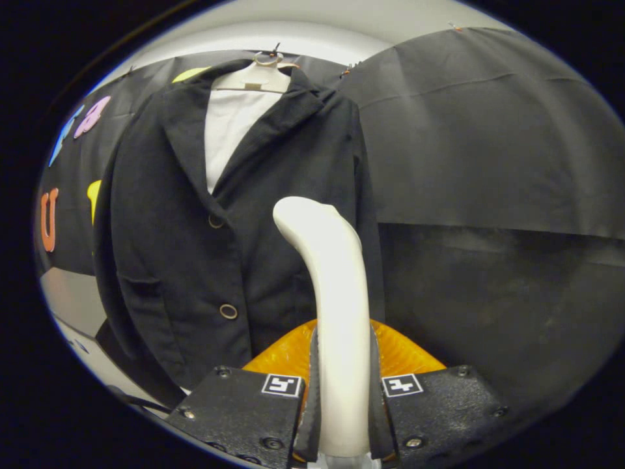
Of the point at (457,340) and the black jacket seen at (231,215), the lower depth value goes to the black jacket seen at (231,215).
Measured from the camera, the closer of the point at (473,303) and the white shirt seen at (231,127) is the white shirt seen at (231,127).
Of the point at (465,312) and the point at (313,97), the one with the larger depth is the point at (465,312).
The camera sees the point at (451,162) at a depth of 293 mm.
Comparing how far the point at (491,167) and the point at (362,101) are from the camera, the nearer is the point at (491,167).
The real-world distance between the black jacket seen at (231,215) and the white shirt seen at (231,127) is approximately 132 mm.
